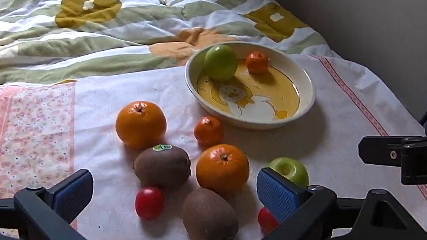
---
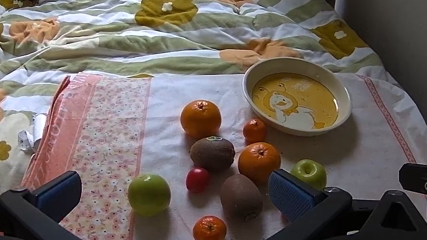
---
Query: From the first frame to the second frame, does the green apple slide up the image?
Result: no
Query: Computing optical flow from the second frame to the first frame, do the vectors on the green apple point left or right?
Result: right
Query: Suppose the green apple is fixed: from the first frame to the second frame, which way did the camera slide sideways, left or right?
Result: right
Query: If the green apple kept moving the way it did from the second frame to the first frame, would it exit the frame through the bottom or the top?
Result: the top
